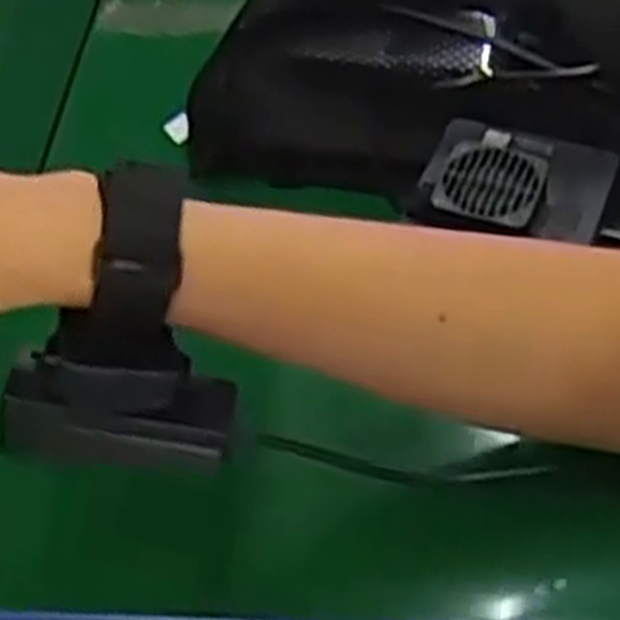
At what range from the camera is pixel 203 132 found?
1.832ft

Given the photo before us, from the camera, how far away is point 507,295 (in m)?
0.375

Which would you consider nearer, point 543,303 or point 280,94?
point 543,303

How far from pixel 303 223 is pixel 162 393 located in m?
0.072

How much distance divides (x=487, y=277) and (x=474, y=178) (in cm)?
10.2

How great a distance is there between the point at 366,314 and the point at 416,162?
192mm

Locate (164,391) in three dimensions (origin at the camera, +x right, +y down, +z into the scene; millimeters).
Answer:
(-44, 24, 352)

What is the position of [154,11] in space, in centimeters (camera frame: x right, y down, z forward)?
(-8.9, -17.1, 66.3)

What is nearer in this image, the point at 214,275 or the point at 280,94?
the point at 214,275

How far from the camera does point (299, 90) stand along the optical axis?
0.545 meters

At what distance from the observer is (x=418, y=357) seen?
0.378 meters

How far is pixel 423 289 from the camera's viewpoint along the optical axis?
371mm

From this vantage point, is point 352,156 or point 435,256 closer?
point 435,256

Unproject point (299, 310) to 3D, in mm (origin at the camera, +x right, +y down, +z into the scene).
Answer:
(-3, 0, 371)

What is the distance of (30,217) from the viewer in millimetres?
337

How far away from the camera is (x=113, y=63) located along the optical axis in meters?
0.652

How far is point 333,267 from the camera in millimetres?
369

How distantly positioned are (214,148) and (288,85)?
0.158ft

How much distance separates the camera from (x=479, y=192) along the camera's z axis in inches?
18.35

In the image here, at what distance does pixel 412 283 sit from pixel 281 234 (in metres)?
0.044

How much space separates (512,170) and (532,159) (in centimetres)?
1.6
